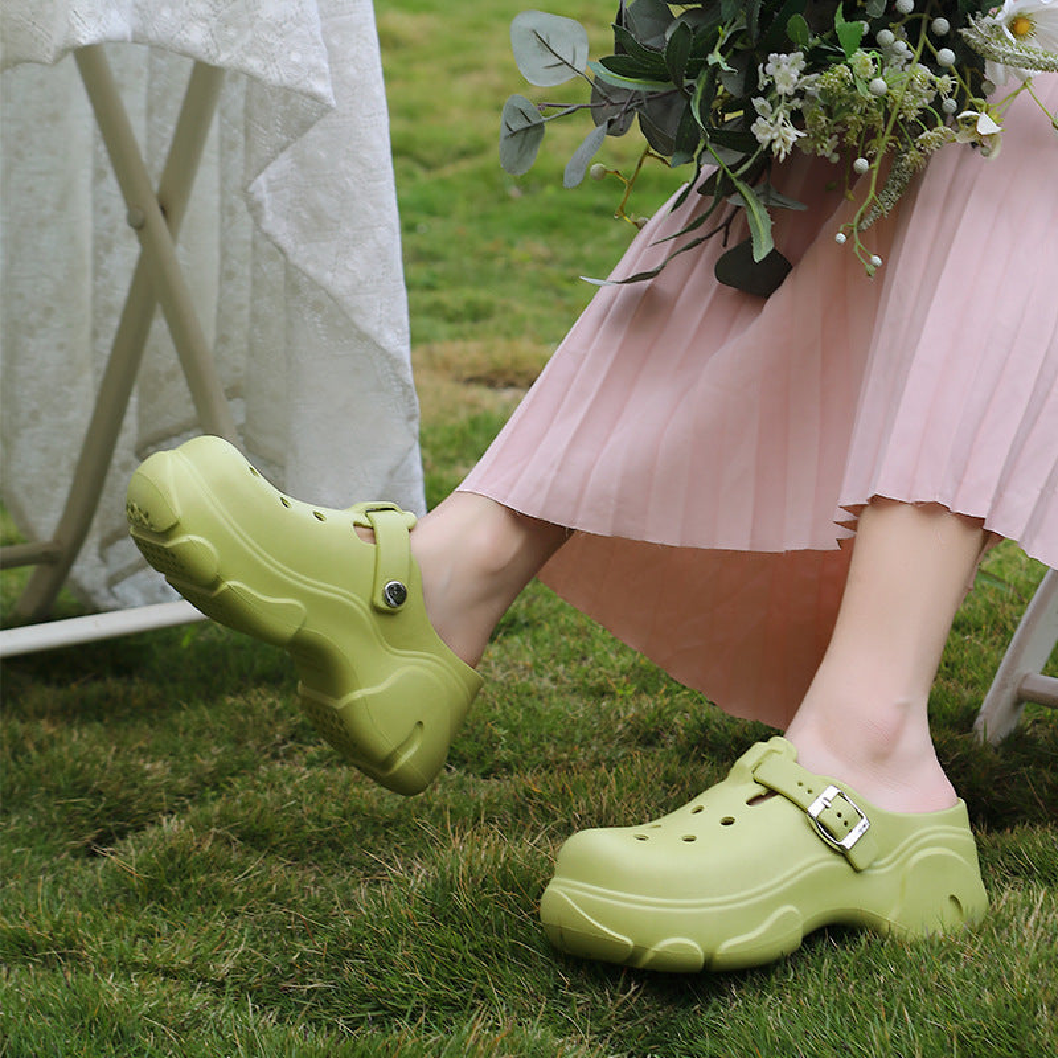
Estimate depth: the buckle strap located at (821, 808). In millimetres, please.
about 1201 mm

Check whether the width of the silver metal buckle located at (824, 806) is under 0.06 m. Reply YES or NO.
YES

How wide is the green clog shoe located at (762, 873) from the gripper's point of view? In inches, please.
about 4.8 in

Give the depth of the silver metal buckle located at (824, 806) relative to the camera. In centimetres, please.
about 120.2 cm

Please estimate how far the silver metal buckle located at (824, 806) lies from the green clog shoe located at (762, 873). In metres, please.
about 0.057 m

